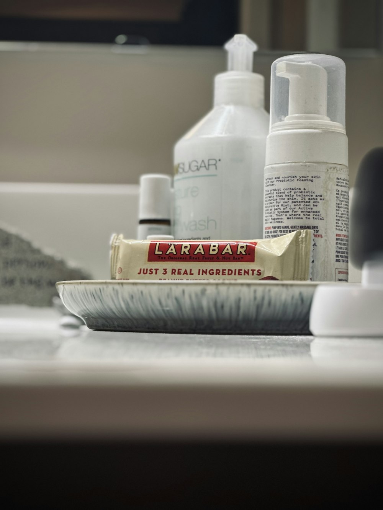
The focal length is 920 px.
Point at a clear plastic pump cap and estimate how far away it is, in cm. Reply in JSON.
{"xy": [308, 93], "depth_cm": 65.0}
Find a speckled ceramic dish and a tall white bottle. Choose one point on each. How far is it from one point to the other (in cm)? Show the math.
Speckled ceramic dish: at (191, 306), depth ≈ 55.4 cm
Tall white bottle: at (309, 158), depth ≈ 62.7 cm
Offset across the image ≈ 12.6 cm
Depth offset = 62.7 - 55.4 = 7.3 cm
Straight-line distance = √(offset across the image² + depth offset²) = √(12.6² + 7.3²) = 14.6 cm
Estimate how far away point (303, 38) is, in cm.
94.8
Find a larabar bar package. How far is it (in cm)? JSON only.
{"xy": [213, 259], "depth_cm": 60.9}
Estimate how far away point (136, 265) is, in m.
0.627
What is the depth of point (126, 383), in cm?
37.4
